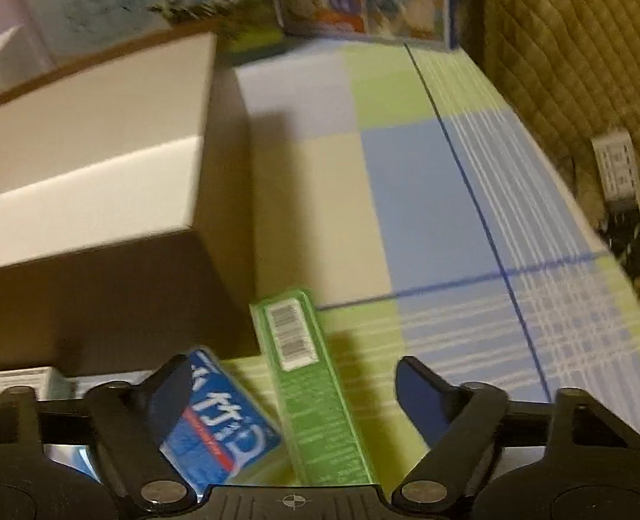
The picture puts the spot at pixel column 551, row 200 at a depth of 31 cm.
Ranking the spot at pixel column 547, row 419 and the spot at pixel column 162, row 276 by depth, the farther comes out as the spot at pixel column 162, row 276.
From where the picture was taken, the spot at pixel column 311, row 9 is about 49 cm away.
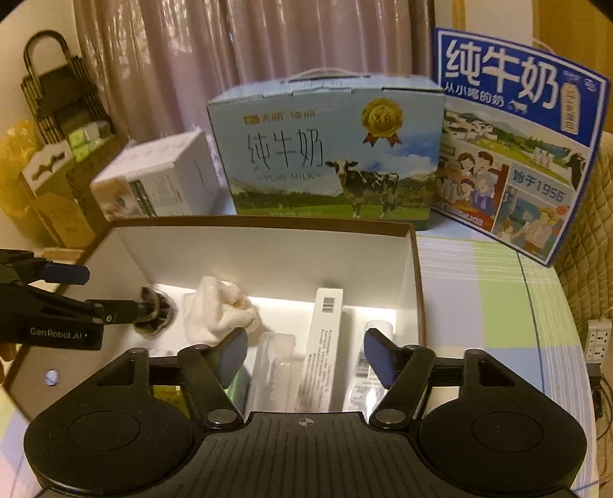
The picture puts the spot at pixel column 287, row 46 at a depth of 95 cm.
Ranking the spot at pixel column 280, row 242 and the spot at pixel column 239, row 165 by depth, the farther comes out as the spot at pixel column 239, row 165.
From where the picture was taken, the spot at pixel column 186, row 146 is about 38 cm away.
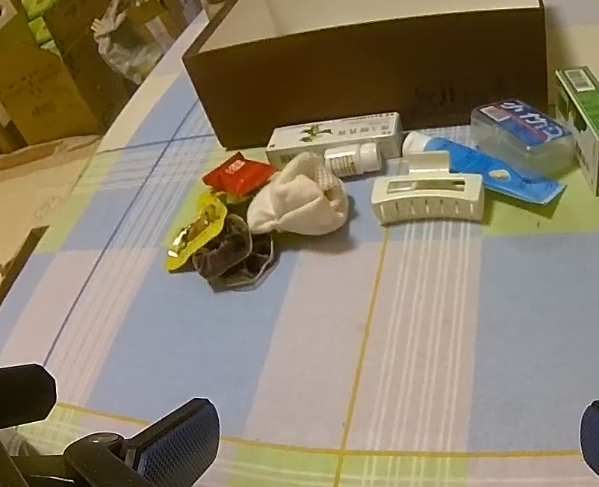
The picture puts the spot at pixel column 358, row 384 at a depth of 36 cm.
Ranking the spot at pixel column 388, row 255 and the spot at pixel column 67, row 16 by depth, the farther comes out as the spot at pixel column 67, row 16.
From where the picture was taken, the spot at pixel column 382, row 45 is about 47 cm away.
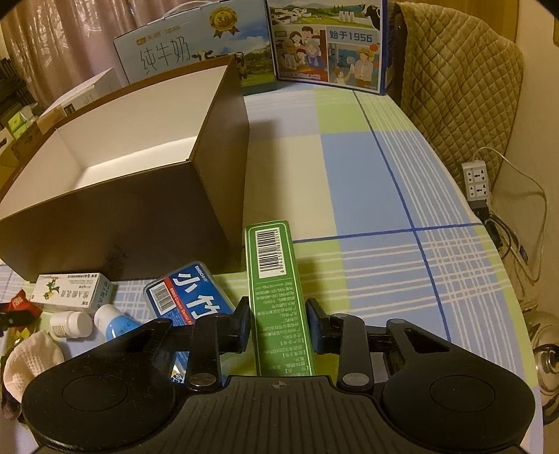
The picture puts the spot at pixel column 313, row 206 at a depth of 26 cm.
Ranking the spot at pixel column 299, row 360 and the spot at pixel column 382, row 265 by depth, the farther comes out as the spot at pixel column 382, row 265.
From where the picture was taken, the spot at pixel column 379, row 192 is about 26 cm away.
